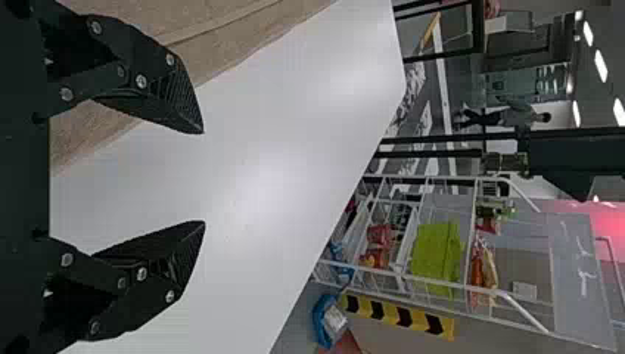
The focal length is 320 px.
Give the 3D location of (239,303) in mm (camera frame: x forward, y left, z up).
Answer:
(406, 99, -162)

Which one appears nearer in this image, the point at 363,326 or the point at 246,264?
the point at 246,264

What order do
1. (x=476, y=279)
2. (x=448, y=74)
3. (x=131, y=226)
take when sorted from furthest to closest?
(x=448, y=74) > (x=476, y=279) > (x=131, y=226)

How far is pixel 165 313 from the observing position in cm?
32.0

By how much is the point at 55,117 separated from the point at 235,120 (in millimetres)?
187

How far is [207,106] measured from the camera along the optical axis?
1.184 feet

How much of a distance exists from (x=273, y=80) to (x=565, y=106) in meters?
12.111

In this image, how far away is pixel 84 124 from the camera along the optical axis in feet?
0.834

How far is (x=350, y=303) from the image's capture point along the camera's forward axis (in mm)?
2316

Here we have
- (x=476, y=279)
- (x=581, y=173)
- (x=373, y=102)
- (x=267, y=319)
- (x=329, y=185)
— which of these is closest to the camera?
(x=267, y=319)

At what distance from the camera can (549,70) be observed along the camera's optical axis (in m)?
9.984

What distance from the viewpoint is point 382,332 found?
92.66 inches

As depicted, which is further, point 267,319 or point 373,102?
point 373,102

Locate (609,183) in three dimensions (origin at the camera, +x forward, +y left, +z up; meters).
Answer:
(5.344, -4.920, -0.133)

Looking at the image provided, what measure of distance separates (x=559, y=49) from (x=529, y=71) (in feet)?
3.004

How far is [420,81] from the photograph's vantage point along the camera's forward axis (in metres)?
4.283

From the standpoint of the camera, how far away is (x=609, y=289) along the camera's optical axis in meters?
1.727

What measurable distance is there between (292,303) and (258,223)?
0.515 feet

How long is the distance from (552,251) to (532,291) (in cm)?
46.6

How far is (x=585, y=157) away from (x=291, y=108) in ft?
6.654

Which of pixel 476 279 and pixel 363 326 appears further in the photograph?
pixel 363 326

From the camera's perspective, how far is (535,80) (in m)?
10.217

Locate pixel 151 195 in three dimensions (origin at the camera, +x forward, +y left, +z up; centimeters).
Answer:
(30.7, 16.0, -1.9)
